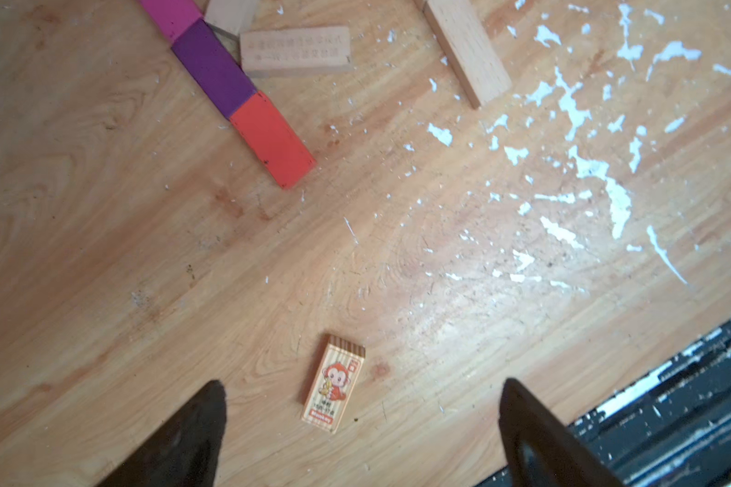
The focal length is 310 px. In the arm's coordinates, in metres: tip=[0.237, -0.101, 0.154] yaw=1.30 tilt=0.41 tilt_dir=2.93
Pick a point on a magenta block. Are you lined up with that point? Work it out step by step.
Magenta block: at (174, 9)
Spot straight below the gripper: (367, 280)
Offset right in the image ≈ -0.132 m
Offset up in the image ≈ 0.179 m
Image right, in the arm's axes = (cos(yaw), sin(yaw)) = (cos(1.30), sin(1.30)) = (0.267, 0.964)
Image up, in the arm's axes = (-sin(yaw), cos(yaw)) = (-0.964, 0.267)
Move = offset right × image right + offset up × image up = -0.132 × (0.267, 0.964) + 0.179 × (-0.964, 0.267) = (-0.208, -0.079) m
Goal = tip + move = (0.237, -0.101) + (-0.208, -0.079) = (0.029, -0.180) m
Distance to move = √((-0.208)² + (-0.079)²) = 0.222 m
Lined up (within 0.02 m)? 0.222 ≥ 0.02, so no
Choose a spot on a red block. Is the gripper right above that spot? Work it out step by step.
Red block: at (269, 136)
Spot straight below the gripper: (367, 280)
Offset right in the image ≈ -0.068 m
Offset up in the image ≈ 0.099 m
Image right, in the arm's axes = (cos(yaw), sin(yaw)) = (cos(1.30), sin(1.30)) = (0.267, 0.964)
Image up, in the arm's axes = (-sin(yaw), cos(yaw)) = (-0.964, 0.267)
Move = offset right × image right + offset up × image up = -0.068 × (0.267, 0.964) + 0.099 × (-0.964, 0.267) = (-0.114, -0.039) m
Goal = tip + move = (0.237, -0.101) + (-0.114, -0.039) = (0.123, -0.140) m
Distance to move = √((-0.114)² + (-0.039)²) = 0.120 m
Lined up (within 0.02 m)? 0.120 ≥ 0.02, so no
